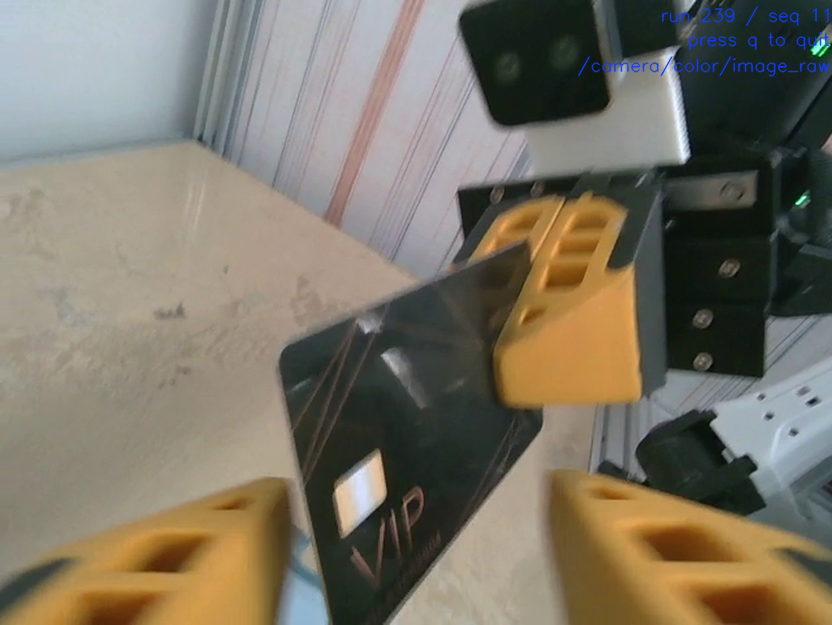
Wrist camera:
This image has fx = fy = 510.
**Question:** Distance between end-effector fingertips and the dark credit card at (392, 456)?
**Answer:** 1.0 cm

